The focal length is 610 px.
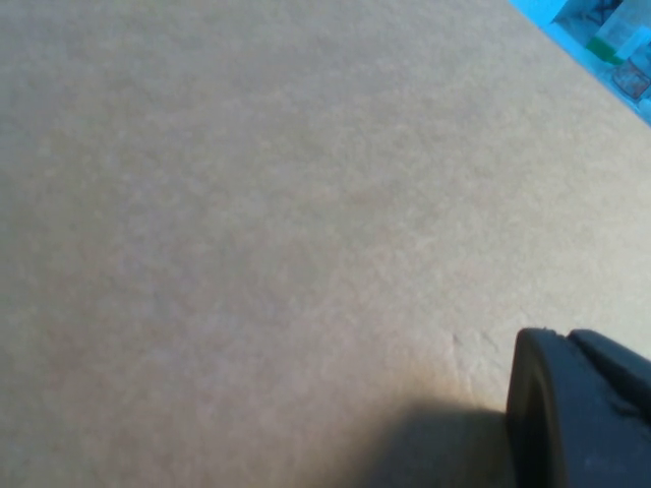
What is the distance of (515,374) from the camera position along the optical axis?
0.113 meters

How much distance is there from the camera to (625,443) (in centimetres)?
7.6

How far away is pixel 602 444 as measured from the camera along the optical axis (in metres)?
0.075

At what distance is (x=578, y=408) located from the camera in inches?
3.43

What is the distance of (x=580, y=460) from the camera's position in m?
0.071
